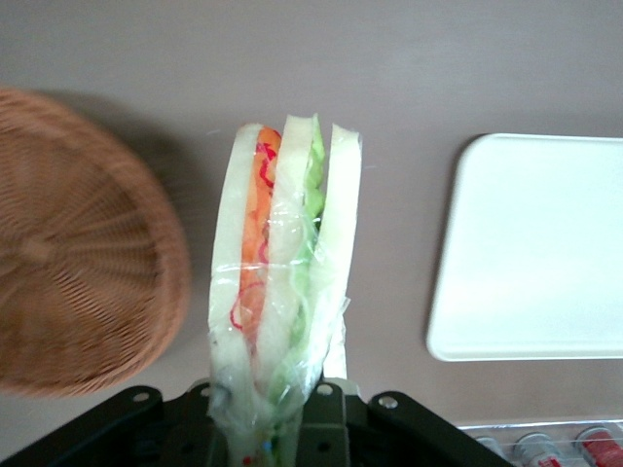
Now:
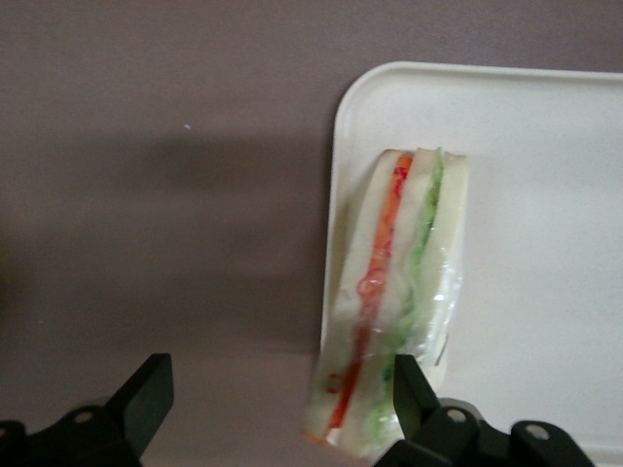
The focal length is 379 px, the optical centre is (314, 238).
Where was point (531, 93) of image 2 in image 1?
[563, 143]
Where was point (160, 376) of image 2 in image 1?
on the gripper
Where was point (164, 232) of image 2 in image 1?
hidden
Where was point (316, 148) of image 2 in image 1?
[443, 175]
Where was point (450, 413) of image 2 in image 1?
on the gripper
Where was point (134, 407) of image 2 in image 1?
on the gripper
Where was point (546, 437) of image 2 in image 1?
on the gripper
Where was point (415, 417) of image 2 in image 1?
on the gripper
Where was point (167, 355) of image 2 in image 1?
on the gripper
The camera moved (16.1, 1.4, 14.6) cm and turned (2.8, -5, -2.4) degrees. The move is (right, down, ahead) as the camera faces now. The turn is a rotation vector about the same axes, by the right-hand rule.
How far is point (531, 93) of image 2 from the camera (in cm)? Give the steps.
Same point in image 1: (563, 143)
Lens distortion: small
With the camera's turn undone = (563, 143) rotated by (-2.8, 5, 2.4) degrees = (614, 169)
Parallax in x = 614 - 531 = 83 px
Pixels from centre = 614 - 314 = 300 px
Depth = (focal length * move right - pixels from centre * move ahead) / parallax = (379 * 16.1 - 300 * 14.6) / 83 = (6101.9 - 4380) / 83 = 1721.9 / 83 = 20.7 cm
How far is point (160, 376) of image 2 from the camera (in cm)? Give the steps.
Same point in image 1: it moves with the camera, so can't triangulate
Depth ~ 13.7 cm
